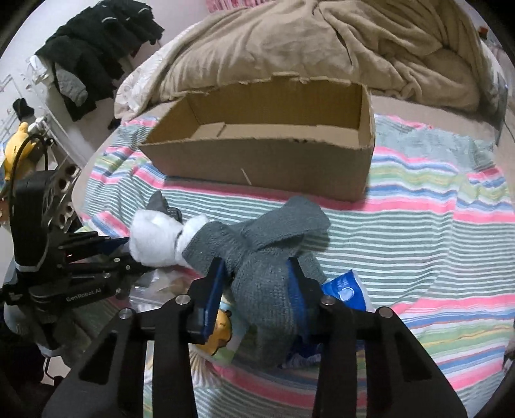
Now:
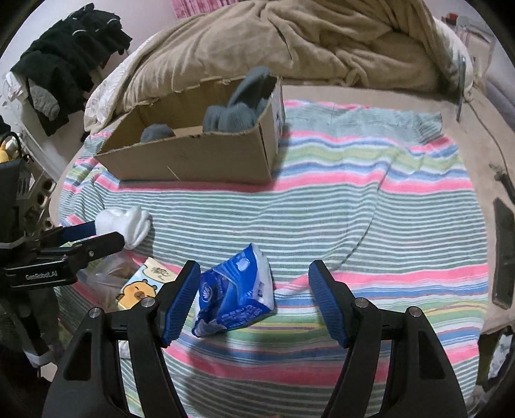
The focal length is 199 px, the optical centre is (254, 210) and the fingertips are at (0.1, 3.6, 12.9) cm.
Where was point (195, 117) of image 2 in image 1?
[257, 115]
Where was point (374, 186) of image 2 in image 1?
[450, 216]
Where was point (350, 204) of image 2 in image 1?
[433, 233]
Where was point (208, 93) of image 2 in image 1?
[280, 90]
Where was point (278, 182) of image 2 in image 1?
[367, 202]
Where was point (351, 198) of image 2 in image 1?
[433, 226]
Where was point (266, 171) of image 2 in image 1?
[362, 189]
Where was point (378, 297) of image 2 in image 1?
[447, 322]
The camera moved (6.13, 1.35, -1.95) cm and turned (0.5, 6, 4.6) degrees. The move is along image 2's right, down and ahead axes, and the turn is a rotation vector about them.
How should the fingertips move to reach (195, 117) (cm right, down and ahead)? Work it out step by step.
Match in image 1: (257, 115)
Lens distortion: too large to triangulate
Depth: about 27.1 cm
Right of the camera: about -9.1 cm
Down from the camera: about -14.2 cm
Offset = (right, down, depth) - fingertips = (-9.1, -14.2, 27.1) - (0.1, 3.6, 12.9) = (-9.2, -17.8, 14.2) cm
Would closing now pinch that exact spot? no
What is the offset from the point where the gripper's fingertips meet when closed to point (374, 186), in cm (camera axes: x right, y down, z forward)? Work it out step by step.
Match in image 1: (450, 216)
Lens distortion: too large to triangulate
Depth: about 15.1 cm
Right of the camera: about 10.5 cm
Down from the camera: about -2.1 cm
Offset = (right, down, depth) - fingertips = (10.5, -2.1, 15.1) - (0.1, 3.6, 12.9) = (10.4, -5.7, 2.2) cm
Would closing now pinch that exact spot? no
